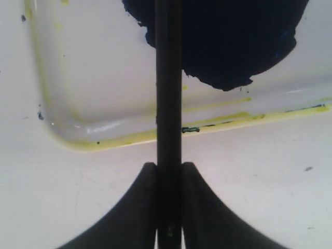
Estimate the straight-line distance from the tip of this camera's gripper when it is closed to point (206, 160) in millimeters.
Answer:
66

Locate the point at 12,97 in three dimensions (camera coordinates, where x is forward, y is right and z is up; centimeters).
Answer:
(18.7, -11.1, 1.1)

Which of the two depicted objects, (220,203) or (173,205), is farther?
(173,205)

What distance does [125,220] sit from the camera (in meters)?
0.07

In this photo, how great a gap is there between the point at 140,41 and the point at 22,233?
0.17m

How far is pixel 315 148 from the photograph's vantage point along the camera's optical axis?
0.17m

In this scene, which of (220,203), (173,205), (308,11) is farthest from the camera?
(308,11)

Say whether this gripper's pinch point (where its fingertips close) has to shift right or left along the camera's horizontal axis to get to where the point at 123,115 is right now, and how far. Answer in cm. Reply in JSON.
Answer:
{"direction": "left", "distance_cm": 3.2}

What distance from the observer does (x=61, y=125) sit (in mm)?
178

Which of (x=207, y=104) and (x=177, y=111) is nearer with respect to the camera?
(x=177, y=111)

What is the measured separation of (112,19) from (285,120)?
0.14m

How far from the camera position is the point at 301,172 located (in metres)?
0.18

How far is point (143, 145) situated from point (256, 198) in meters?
0.09

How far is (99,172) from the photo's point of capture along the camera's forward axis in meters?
0.18

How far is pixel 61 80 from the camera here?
182 mm

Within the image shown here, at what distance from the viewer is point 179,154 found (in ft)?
0.34

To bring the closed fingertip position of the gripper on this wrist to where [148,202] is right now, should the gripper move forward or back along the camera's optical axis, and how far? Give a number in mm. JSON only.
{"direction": "back", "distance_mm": 36}

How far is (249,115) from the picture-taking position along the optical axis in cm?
16.8

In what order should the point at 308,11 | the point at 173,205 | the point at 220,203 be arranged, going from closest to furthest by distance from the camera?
the point at 220,203
the point at 173,205
the point at 308,11

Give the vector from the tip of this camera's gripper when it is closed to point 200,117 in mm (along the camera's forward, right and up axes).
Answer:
(54, 22, 29)

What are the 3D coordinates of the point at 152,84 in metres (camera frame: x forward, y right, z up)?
(0.178, -0.009, 0.019)

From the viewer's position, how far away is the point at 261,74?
0.568 ft

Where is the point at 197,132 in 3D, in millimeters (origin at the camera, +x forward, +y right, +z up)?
(169, 21, -13)

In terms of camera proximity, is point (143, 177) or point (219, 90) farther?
point (219, 90)

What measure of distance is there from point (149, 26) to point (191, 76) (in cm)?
4.4

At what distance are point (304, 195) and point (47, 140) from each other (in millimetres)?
185
